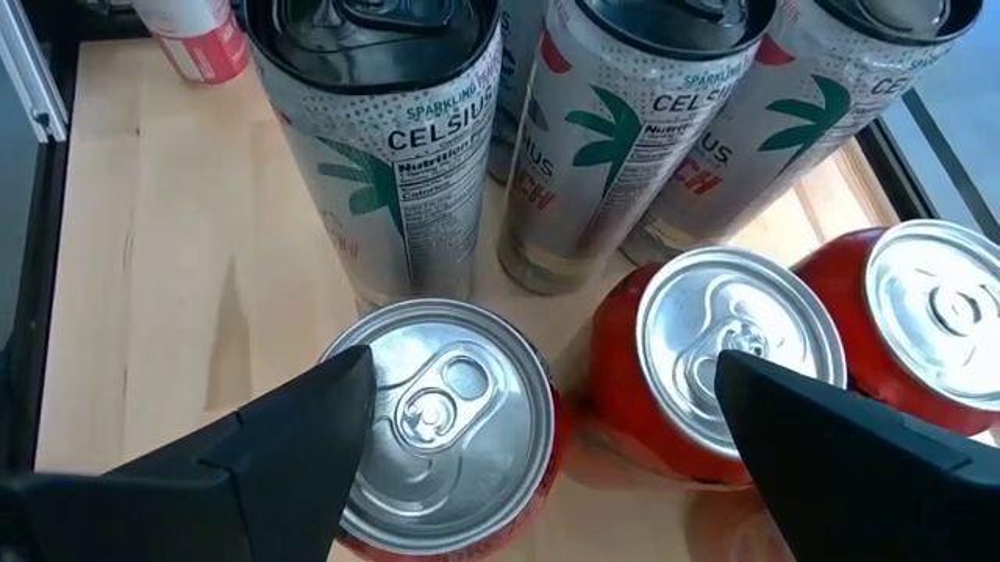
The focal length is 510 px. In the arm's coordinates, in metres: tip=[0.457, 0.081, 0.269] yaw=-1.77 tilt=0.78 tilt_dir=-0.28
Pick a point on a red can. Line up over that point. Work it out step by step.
Red can: at (446, 422)
Going straight down, the gripper lands at: (551, 376)
Offset right in the picture ≈ -0.023 m
Offset up in the picture ≈ -0.011 m
Picture right, in the arm's axes = (cos(yaw), sin(yaw)) = (cos(-1.77), sin(-1.77)) = (-0.198, -0.980)
Picture up, in the arm's axes = (-sin(yaw), cos(yaw)) = (0.980, -0.198)
Move = offset right · picture right + offset up · picture up = -0.023 · (-0.198, -0.980) + (-0.011) · (0.980, -0.198) = (-0.006, 0.025) m
Target = tip + move = (0.457, 0.081) + (-0.006, 0.025) = (0.451, 0.106) m
Length of the move = √((-0.006)² + 0.025²) = 0.026 m
Already lined up (within 0.02 m)? 0.026 ≥ 0.02, so no
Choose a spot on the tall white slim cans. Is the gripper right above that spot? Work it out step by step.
Tall white slim cans: at (391, 149)
Going straight down, the gripper lands at: (551, 376)
Offset right in the picture ≈ -0.039 m
Offset up in the picture ≈ 0.044 m
Picture right, in the arm's axes = (cos(yaw), sin(yaw)) = (cos(-1.77), sin(-1.77)) = (-0.198, -0.980)
Picture up, in the arm's axes = (-sin(yaw), cos(yaw)) = (0.980, -0.198)
Move = offset right · picture right + offset up · picture up = -0.039 · (-0.198, -0.980) + 0.044 · (0.980, -0.198) = (0.051, 0.030) m
Target = tip + move = (0.457, 0.081) + (0.051, 0.030) = (0.508, 0.111) m
Length of the move = √(0.051² + 0.030²) = 0.059 m
Lined up (within 0.02 m)? 0.059 ≥ 0.02, so no
